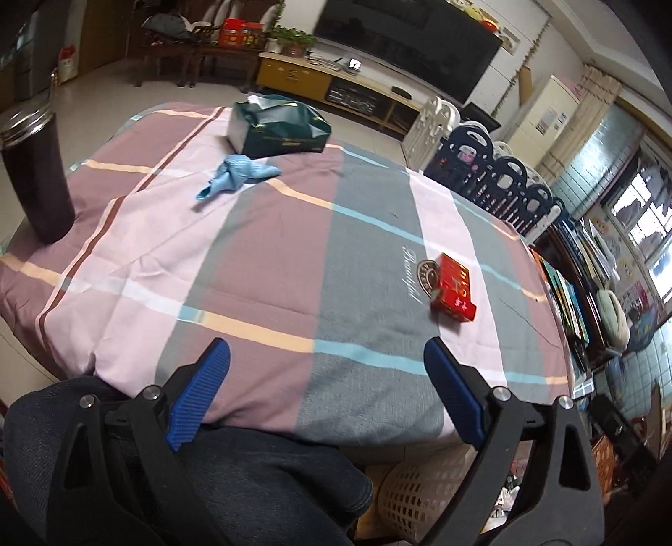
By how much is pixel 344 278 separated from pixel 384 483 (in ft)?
1.34

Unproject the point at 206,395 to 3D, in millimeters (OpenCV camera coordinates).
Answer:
(-46, 49, 85)

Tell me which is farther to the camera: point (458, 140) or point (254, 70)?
point (254, 70)

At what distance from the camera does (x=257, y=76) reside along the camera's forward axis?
1.71 meters

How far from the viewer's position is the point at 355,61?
1.77 m

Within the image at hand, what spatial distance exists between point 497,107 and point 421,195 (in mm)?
2814

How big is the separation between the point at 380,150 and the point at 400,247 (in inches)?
69.39

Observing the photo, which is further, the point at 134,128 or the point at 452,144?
the point at 452,144

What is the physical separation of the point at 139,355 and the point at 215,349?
0.407ft

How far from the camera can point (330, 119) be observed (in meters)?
1.91

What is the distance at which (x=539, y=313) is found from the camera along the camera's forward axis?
1.363 ft

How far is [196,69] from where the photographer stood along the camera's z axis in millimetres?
1581

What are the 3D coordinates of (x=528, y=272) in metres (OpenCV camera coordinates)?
(0.510, 0.006, 0.501)

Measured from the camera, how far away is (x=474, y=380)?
7.6 cm

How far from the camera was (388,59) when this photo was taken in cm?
180.2

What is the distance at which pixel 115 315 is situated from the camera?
0.529 feet

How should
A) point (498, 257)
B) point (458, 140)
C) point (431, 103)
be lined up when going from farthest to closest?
point (431, 103) → point (458, 140) → point (498, 257)

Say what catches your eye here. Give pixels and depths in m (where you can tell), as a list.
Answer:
- red cigarette pack (454, 290): 0.295 m
- green tissue box (279, 128): 0.349 m
- crumpled blue cloth (235, 175): 0.298 m
- dark flask (36, 177)
- woven basket (420, 492)
